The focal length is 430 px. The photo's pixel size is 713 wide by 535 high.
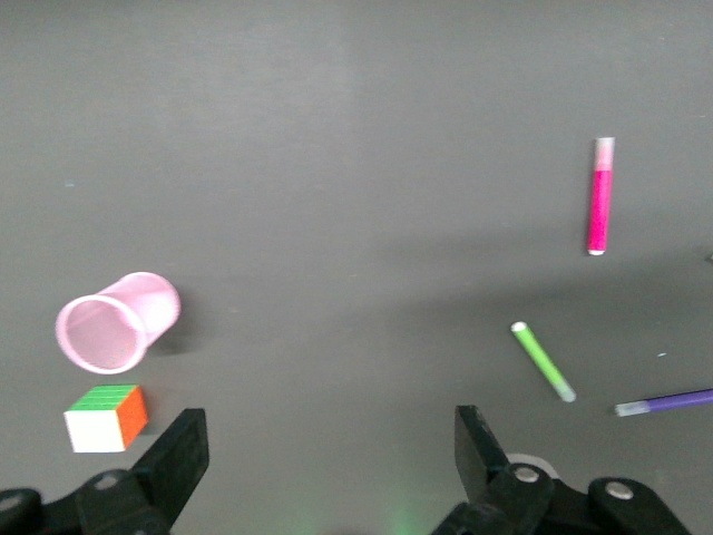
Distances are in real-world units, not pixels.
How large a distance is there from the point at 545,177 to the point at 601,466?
411 mm

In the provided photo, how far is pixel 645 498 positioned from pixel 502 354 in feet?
1.558

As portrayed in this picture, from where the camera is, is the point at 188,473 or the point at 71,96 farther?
the point at 71,96

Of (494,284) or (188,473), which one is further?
(494,284)

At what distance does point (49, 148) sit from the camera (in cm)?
49.2

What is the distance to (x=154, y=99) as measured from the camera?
0.474m

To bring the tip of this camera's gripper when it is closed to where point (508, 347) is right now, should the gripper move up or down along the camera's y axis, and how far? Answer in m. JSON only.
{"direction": "down", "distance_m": 0.033}

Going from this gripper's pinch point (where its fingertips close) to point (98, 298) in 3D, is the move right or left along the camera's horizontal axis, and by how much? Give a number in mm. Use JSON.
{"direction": "left", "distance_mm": 258}

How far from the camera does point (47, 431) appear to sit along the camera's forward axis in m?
0.605

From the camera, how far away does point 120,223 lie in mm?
516

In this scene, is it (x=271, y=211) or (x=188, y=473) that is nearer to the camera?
(x=188, y=473)

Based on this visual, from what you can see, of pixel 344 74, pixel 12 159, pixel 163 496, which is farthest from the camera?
pixel 12 159

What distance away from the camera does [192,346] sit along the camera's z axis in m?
0.560

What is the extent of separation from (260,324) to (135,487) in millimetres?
451

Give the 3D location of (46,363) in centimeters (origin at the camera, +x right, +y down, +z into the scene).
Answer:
(-42.1, 12.3, 57.3)

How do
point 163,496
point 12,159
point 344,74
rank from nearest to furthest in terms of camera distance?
point 163,496
point 344,74
point 12,159

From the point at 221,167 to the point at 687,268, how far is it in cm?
56.3

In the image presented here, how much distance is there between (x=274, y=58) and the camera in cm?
45.9

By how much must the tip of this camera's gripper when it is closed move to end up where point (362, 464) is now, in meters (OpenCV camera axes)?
(0.014, 0.208, 0.441)

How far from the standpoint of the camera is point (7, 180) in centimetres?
50.4

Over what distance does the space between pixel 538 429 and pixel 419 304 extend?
0.245 meters

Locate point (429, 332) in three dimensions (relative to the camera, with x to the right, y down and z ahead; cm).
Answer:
(8.8, 7.6, 54.5)

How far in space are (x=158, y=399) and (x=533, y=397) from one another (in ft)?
1.649

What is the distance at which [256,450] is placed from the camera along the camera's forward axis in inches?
23.79

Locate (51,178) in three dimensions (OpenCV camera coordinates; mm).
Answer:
(-362, -110, 502)

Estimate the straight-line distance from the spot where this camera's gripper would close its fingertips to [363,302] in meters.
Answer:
0.373

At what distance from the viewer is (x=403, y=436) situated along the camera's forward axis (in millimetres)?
590
